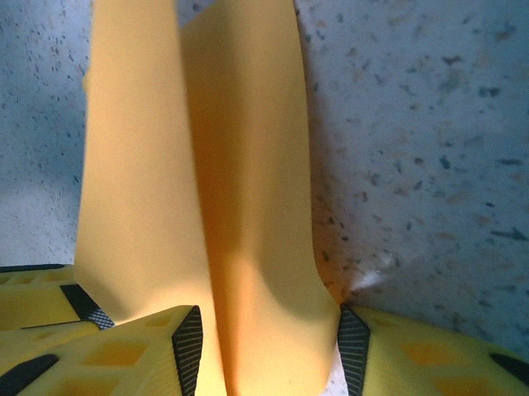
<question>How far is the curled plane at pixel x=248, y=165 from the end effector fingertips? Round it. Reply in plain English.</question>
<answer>The Euclidean distance from the gripper fingertips to the curled plane at pixel x=248, y=165 is 2 in.</answer>
